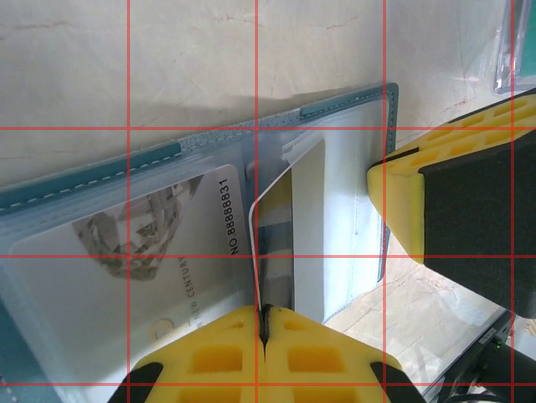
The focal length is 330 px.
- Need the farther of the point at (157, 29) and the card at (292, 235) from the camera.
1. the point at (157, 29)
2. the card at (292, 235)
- 2
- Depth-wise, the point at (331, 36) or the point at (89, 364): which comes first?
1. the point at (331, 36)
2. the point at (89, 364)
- 2
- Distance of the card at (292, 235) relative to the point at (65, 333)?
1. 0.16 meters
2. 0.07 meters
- 2
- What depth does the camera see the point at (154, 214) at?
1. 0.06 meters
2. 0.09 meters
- 2
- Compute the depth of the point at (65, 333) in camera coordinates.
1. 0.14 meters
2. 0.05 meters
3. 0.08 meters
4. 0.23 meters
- 3
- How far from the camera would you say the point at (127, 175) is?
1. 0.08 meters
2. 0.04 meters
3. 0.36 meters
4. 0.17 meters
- 1
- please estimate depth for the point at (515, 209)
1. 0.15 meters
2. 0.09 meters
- 2
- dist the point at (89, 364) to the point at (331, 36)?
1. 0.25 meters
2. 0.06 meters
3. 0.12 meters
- 3
